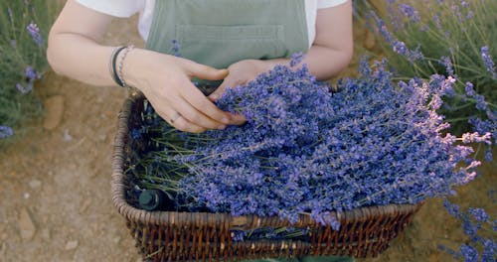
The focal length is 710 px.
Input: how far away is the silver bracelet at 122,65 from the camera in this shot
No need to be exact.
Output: 107 cm
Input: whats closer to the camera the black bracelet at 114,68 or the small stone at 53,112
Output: the black bracelet
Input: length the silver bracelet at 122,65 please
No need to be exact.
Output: 6 cm
